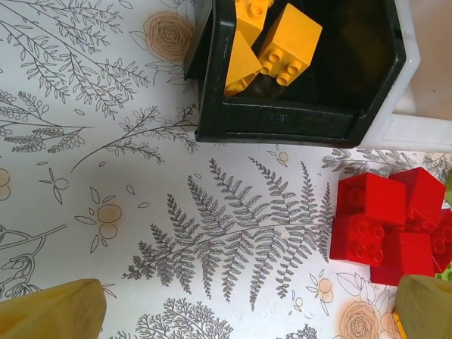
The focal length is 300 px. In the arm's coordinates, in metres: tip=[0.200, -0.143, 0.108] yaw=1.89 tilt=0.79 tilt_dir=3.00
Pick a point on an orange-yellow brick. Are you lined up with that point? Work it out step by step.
Orange-yellow brick: at (290, 43)
Spot straight below the gripper: (185, 273)
Error right in the image ≈ 0.058 m
Error up in the image ≈ 0.151 m
Image right, in the arm's axes = (cos(yaw), sin(yaw)) = (cos(1.89), sin(1.89)) = (-0.314, 0.949)
Image up, in the arm's axes = (-sin(yaw), cos(yaw)) = (-0.949, -0.314)
Move = error right × image right + error up × image up = 0.058 × (-0.314, 0.949) + 0.151 × (-0.949, -0.314) = (-0.162, 0.008) m
New position = tip + move = (0.200, -0.143) + (-0.162, 0.008) = (0.038, -0.135) m
Distance to move = √((-0.162)² + 0.008²) = 0.162 m
Lined up (within 0.02 m)? 0.162 ≥ 0.02, so no
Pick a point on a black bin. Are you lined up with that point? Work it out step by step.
Black bin: at (258, 119)
Spot straight below the gripper: (185, 273)
Error right in the image ≈ 0.031 m
Error up in the image ≈ 0.089 m
Image right, in the arm's axes = (cos(yaw), sin(yaw)) = (cos(1.89), sin(1.89)) = (-0.314, 0.949)
Image up, in the arm's axes = (-sin(yaw), cos(yaw)) = (-0.949, -0.314)
Move = error right × image right + error up × image up = 0.031 × (-0.314, 0.949) + 0.089 × (-0.949, -0.314) = (-0.094, 0.001) m
New position = tip + move = (0.200, -0.143) + (-0.094, 0.001) = (0.106, -0.142) m
Distance to move = √((-0.094)² + 0.001²) = 0.094 m
Lined up (within 0.02 m)? 0.094 ≥ 0.02, so no
